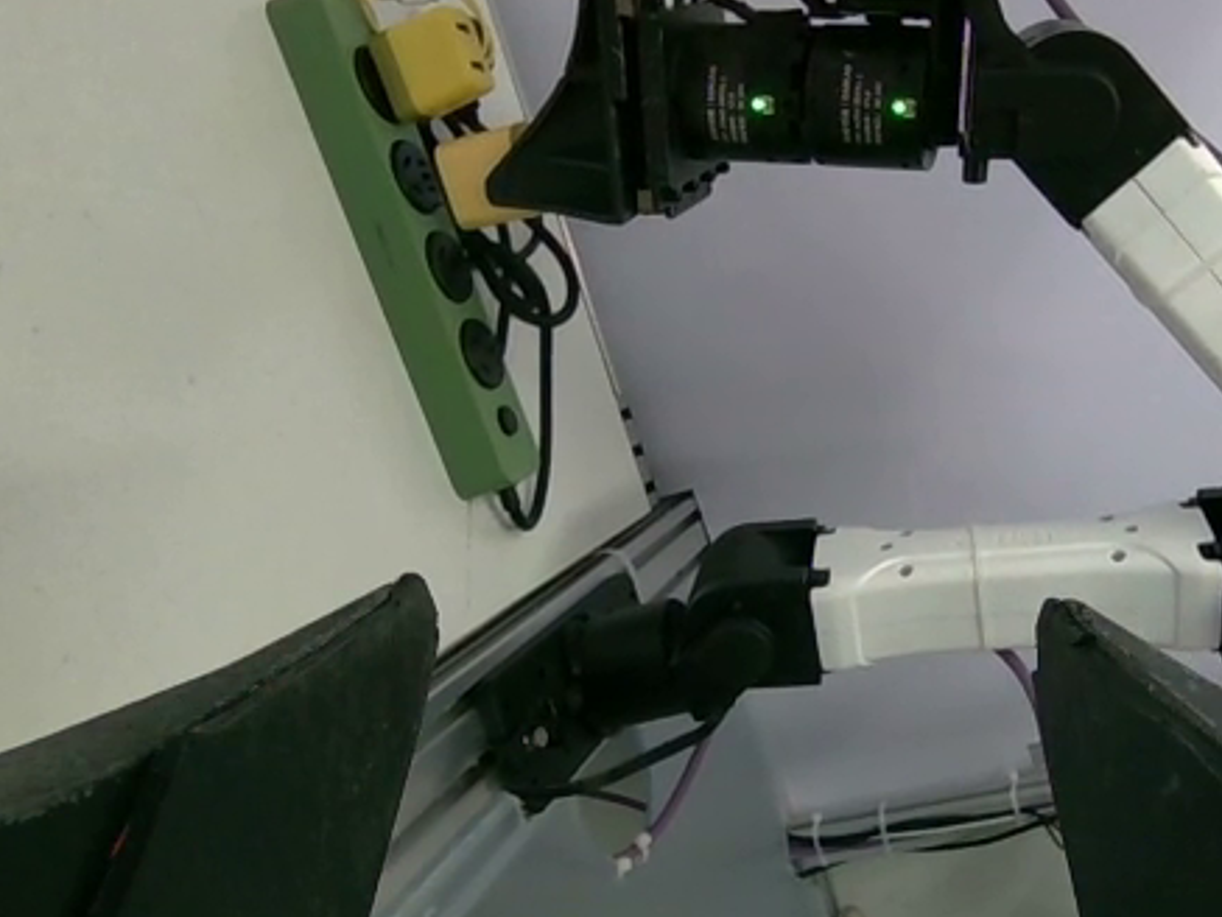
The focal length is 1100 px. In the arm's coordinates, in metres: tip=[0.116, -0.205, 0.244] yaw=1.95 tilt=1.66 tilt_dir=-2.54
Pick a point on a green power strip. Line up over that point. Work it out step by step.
Green power strip: pixel (378, 163)
Where the gripper would land: left of the picture
Gap right in the picture ~ 0.009 m
Gap up in the picture ~ 0.382 m
Picture right, in the arm's axes = (cos(yaw), sin(yaw)) = (cos(1.95), sin(1.95)) = (-0.370, 0.929)
Picture up, in the arm's axes = (-sin(yaw), cos(yaw)) = (-0.929, -0.370)
Move = gap right * picture right + gap up * picture up = 0.009 * (-0.370, 0.929) + 0.382 * (-0.929, -0.370) = (-0.358, -0.133) m
New position = tip + move = (0.116, -0.205) + (-0.358, -0.133) = (-0.242, -0.338) m
Distance to move = sqrt((-0.358)**2 + (-0.133)**2) = 0.382 m
Already lined up (within 0.02 m)? 0.382 >= 0.02, so no
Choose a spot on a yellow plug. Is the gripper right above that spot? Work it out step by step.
Yellow plug: pixel (429, 57)
Where the gripper would land: left of the picture
Gap right in the picture ~ -0.021 m, after correcting for the viewing angle (in raw pixels, the point is right of the landing spot)
Gap up in the picture ~ 0.410 m
Picture right, in the arm's axes = (cos(yaw), sin(yaw)) = (cos(1.95), sin(1.95)) = (-0.370, 0.929)
Picture up, in the arm's axes = (-sin(yaw), cos(yaw)) = (-0.929, -0.370)
Move = gap right * picture right + gap up * picture up = -0.021 * (-0.370, 0.929) + 0.410 * (-0.929, -0.370) = (-0.373, -0.171) m
New position = tip + move = (0.116, -0.205) + (-0.373, -0.171) = (-0.257, -0.376) m
Distance to move = sqrt((-0.373)**2 + (-0.171)**2) = 0.410 m
Lined up (within 0.02 m)? 0.410 >= 0.02, so no
